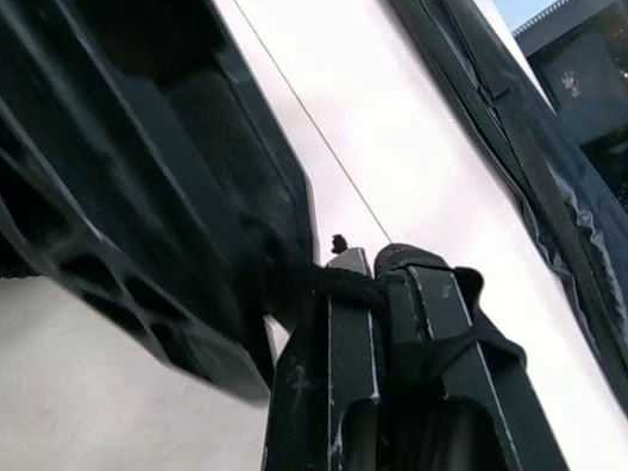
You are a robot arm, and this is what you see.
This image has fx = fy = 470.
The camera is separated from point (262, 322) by 3 inches.
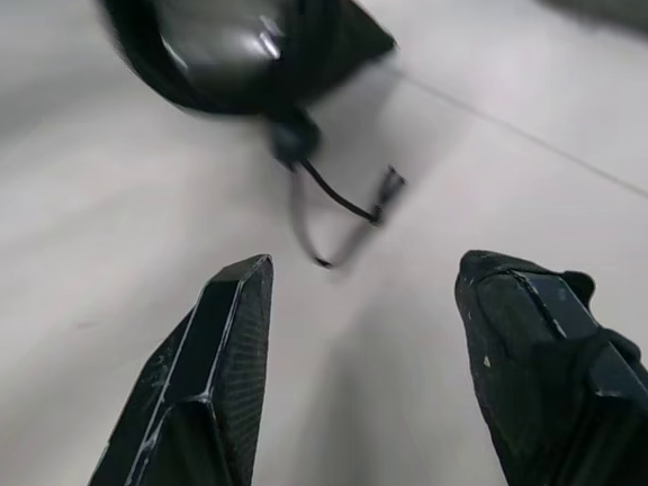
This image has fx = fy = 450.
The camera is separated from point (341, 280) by 5 inches.
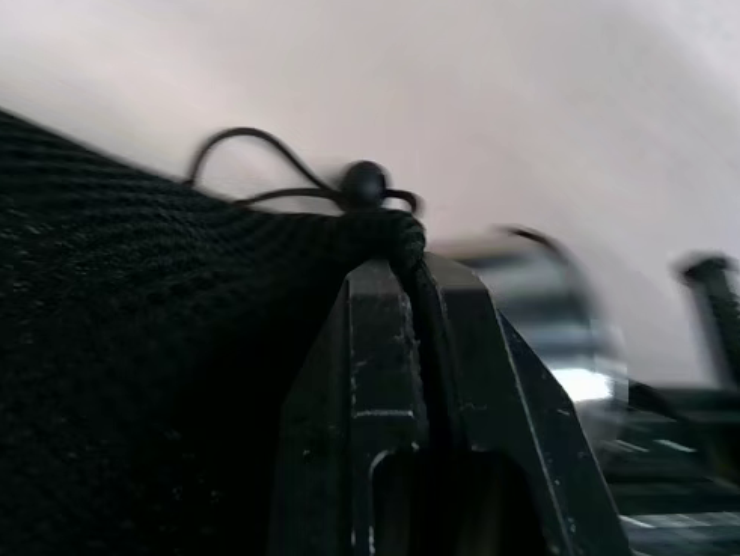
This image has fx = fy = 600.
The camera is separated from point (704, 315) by 7 inches.
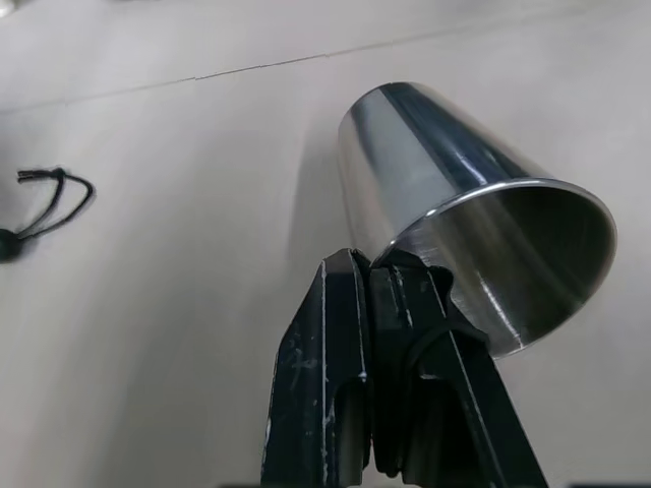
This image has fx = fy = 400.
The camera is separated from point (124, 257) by 7 inches.
